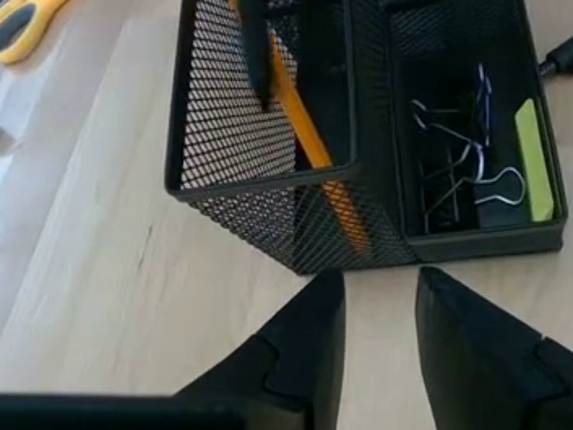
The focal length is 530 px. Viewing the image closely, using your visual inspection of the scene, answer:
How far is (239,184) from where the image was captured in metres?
0.136

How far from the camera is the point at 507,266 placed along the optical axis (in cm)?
19.6

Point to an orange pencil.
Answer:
(309, 135)

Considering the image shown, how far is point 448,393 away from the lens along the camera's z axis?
73 mm

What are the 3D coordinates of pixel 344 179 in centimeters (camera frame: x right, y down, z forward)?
(1.5, -0.9, 13.6)

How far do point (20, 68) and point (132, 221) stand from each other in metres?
0.168

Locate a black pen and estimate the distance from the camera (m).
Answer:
(255, 20), 0.162 m

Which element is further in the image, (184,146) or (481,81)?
(481,81)

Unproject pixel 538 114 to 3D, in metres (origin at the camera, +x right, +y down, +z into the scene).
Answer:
(0.092, -0.037, 0.185)

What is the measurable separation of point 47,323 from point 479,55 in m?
0.245

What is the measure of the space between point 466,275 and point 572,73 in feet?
0.316

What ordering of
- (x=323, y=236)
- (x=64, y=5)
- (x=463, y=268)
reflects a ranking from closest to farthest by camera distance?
(x=323, y=236)
(x=463, y=268)
(x=64, y=5)

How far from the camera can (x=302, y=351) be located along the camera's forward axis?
7.0 centimetres

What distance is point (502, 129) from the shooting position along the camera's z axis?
20.7 cm

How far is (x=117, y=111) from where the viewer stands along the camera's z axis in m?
0.311

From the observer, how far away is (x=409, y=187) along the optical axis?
0.669ft

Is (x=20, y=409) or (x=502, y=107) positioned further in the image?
(x=502, y=107)

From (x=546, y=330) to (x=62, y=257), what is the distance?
236 mm

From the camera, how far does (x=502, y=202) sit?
0.653 ft
